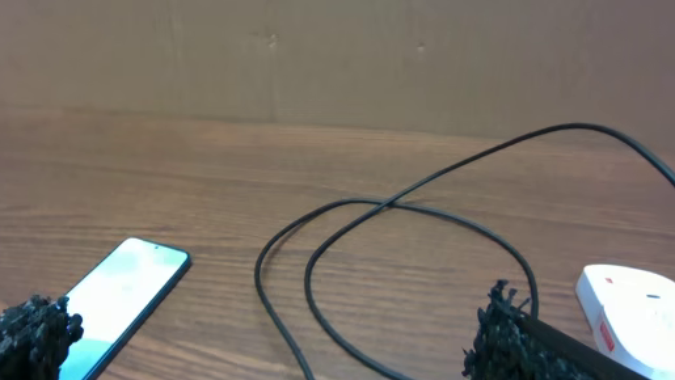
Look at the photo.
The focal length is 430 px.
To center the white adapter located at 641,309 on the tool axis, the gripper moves 216mm right and 110mm down.
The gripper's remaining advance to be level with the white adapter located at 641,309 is 122mm.
